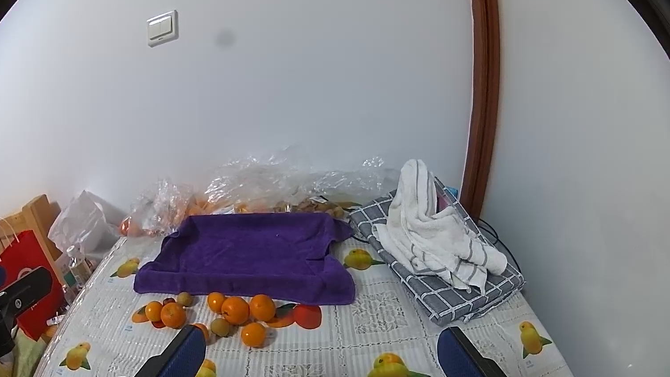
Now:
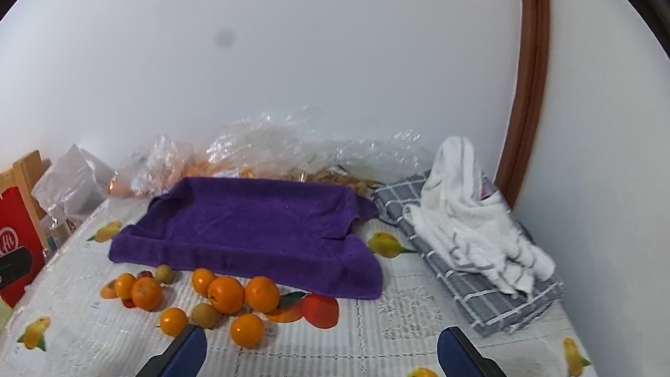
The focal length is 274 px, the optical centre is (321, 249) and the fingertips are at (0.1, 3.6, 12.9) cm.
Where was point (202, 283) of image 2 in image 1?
[216, 303]
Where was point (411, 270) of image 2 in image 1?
[381, 278]
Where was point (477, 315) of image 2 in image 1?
[432, 309]
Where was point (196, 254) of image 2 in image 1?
[208, 281]
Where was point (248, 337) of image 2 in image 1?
[254, 339]
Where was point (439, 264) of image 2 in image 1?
[401, 271]
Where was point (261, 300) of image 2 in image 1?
[262, 312]
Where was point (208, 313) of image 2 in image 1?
[223, 325]
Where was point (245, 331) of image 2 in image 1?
[252, 335]
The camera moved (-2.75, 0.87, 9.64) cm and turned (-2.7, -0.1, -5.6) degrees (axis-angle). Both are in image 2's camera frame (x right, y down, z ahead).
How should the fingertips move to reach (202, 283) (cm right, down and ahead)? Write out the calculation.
Match in image 1: (216, 303)
Lens distortion: too large to triangulate
Depth: about 29.0 cm
Right of the camera: about -13.6 cm
Down from the camera: about 3.9 cm
Offset = (right, down, depth) - fingertips = (-13.6, 3.9, 29.0) - (0.1, 3.6, 12.9) = (-13.7, 0.3, 16.1) cm
Is that point where the fingertips would close? no
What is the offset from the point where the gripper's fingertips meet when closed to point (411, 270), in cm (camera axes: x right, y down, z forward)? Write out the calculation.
Match in image 1: (381, 278)
Lens distortion: too large to triangulate
Depth: about 36.2 cm
Right of the camera: about 12.4 cm
Down from the camera: about 2.9 cm
Offset = (right, down, depth) - fingertips = (12.4, 2.9, 36.2) - (0.1, 3.6, 12.9) = (12.3, -0.7, 23.3) cm
Is that point where the fingertips would close? no
